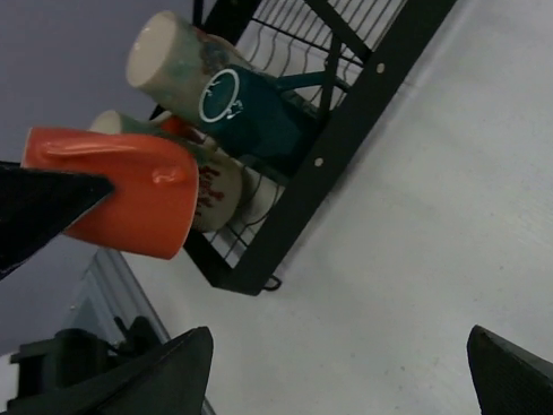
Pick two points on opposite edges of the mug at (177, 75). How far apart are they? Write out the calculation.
Real size ≈ 7.4 cm
Edges: (158, 103), (206, 34)
Size in the image = √((206 - 158)² + (103 - 34)²) = 84 px
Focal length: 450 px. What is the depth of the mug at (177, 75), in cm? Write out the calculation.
Depth = focal length × real size / size in the image = 450 × 7.4 / 84 = 39.6 cm
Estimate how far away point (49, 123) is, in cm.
57.2
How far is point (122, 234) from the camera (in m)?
0.299
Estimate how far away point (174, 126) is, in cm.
46.2
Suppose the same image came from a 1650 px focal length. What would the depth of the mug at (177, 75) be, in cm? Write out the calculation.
Depth = focal length × real size / size in the image = 1650 × 7.4 / 84 = 145.4 cm
